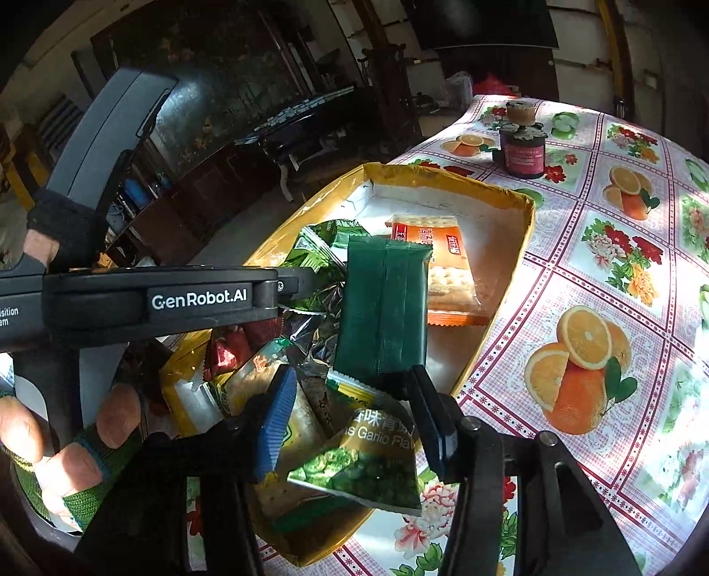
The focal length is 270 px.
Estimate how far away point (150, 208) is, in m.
1.965
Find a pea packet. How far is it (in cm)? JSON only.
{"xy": [368, 465], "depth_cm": 9.2}
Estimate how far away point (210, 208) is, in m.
2.361
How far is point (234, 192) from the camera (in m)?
2.450
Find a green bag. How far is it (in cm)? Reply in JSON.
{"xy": [382, 328], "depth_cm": 13.6}
